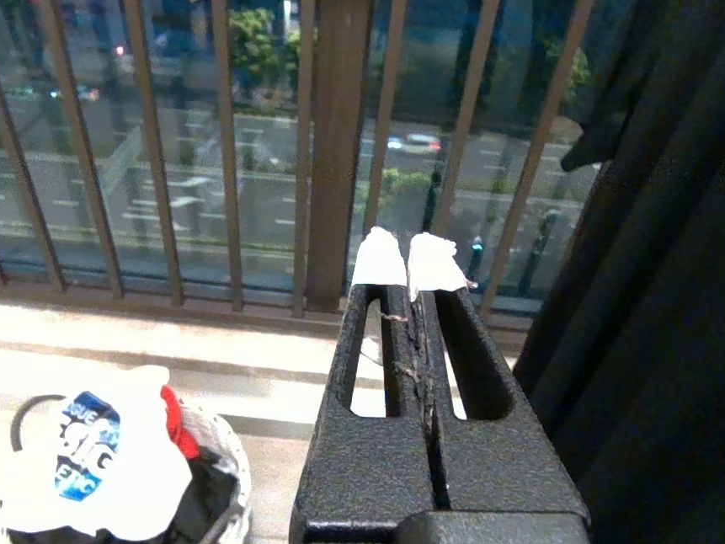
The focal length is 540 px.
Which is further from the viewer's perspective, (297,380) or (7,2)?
(297,380)

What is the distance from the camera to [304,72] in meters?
0.819

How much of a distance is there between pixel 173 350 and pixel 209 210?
11.49 inches

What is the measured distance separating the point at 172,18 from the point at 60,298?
64.6 cm

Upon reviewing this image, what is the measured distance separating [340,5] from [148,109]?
0.368 meters

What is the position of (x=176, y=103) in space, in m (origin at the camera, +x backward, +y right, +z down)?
(-0.885, -0.305, -0.277)

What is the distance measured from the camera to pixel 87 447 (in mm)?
742

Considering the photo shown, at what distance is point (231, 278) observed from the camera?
108.1cm

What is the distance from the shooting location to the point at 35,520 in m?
0.728

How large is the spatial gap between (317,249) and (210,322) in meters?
0.281

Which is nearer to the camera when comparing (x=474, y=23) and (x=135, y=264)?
(x=474, y=23)

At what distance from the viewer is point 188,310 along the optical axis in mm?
1099

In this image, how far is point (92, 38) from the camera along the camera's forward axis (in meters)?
0.825

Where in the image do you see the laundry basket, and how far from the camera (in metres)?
(230, 488), 0.801 metres

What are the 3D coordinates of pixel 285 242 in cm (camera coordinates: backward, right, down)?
(-106.3, -15.0, -5.7)

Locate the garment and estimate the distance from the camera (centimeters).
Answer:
(102, 456), 74.1 centimeters

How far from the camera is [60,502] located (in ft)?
2.387

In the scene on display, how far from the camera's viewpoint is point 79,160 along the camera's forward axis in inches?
38.37
